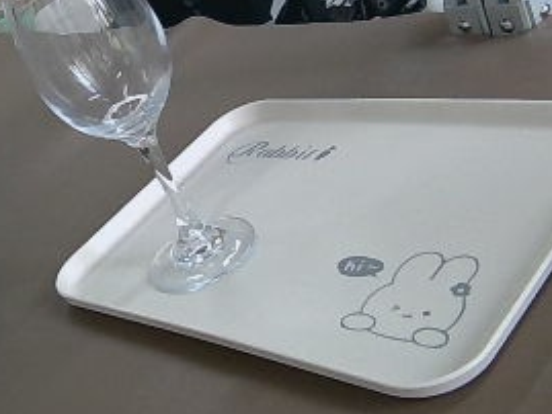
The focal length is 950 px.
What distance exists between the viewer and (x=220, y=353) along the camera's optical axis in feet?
1.642

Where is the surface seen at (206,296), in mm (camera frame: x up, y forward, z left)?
(-51, 544, 40)

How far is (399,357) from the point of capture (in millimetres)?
447

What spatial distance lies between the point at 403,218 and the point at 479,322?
0.103 metres

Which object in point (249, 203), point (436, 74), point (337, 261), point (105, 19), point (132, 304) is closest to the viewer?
point (105, 19)

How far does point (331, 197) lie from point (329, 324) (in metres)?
0.116

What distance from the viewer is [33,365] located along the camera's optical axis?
55.7cm

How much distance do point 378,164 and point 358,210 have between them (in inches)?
1.73

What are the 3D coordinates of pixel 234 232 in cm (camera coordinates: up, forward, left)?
(-1.6, 58.2, 2.5)

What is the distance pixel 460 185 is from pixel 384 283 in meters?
0.083

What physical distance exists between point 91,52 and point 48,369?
0.192 metres

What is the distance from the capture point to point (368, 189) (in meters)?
0.574

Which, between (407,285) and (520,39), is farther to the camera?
(520,39)

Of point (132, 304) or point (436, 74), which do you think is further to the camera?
point (436, 74)

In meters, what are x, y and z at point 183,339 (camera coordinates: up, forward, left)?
(-0.073, 0.523, 0.051)

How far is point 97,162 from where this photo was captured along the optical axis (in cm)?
76.6

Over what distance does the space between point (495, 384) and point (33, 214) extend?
16.88 inches

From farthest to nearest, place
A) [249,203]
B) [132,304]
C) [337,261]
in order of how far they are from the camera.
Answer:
[249,203], [132,304], [337,261]

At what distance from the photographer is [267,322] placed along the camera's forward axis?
50.4cm

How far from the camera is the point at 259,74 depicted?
779 millimetres

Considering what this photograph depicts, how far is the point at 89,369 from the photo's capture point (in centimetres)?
53.2

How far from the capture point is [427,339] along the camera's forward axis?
44.9 cm
